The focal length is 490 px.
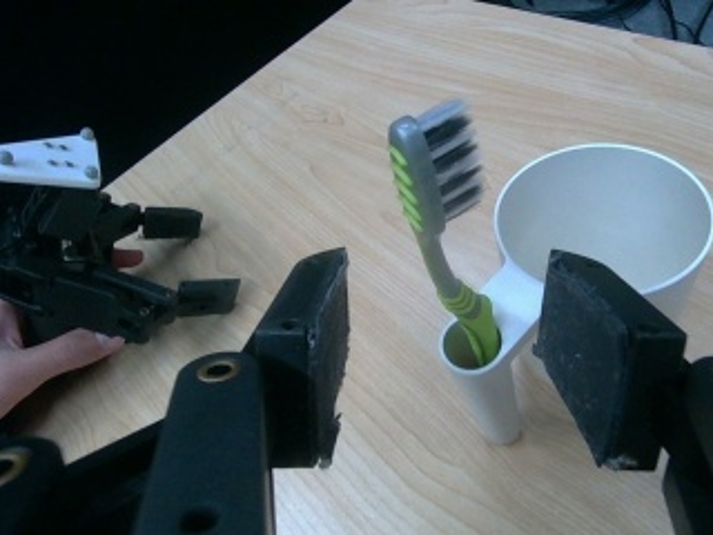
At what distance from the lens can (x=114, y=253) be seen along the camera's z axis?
364 mm

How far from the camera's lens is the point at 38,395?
35.2 cm

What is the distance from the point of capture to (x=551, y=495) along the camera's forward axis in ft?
0.68

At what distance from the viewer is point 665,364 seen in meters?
0.07

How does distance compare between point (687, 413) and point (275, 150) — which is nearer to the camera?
point (687, 413)

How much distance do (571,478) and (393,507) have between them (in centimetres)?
8.4

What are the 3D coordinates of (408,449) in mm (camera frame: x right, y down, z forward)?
(27, 92, 243)

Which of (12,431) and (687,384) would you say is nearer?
(687,384)

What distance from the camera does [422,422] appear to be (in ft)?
0.81

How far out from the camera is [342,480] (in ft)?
0.81

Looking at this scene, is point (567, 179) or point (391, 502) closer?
point (567, 179)

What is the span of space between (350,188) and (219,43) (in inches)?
27.93

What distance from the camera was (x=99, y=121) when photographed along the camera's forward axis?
0.84m

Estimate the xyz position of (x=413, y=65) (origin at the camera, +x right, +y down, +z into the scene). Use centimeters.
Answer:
(5.3, -18.5, 43.9)

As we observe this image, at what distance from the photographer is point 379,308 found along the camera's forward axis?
29.8 cm

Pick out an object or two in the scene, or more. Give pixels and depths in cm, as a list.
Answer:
- white cup [607, 210]: 20.6 cm
- narrow tube holder [484, 391]: 16.4 cm

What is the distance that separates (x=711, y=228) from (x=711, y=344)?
98 millimetres

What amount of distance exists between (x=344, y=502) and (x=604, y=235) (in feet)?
0.59
